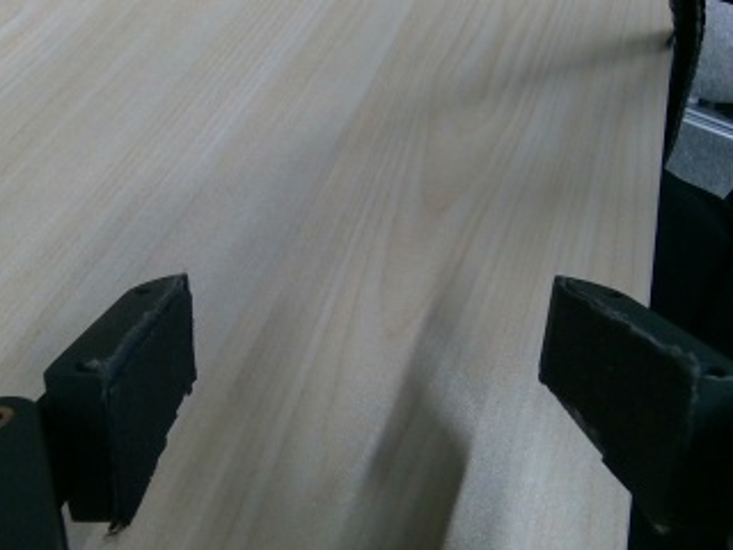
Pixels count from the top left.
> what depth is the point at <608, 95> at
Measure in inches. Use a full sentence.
From the viewpoint of this photo, the point at <608, 95> is 7.7 in away.
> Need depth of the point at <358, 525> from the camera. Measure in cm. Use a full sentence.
The estimated depth of the point at <358, 525> from the camera is 11.2 cm.
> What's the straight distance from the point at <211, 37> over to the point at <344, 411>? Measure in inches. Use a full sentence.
The direct distance between the point at <211, 37> and the point at <344, 411> works out to 5.5 in.
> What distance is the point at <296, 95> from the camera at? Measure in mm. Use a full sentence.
The camera is separated from the point at <296, 95> by 169 mm.
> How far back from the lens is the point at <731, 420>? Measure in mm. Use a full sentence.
The distance between the lens and the point at <731, 420> is 68 mm.
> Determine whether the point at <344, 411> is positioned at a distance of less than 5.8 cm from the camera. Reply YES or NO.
NO
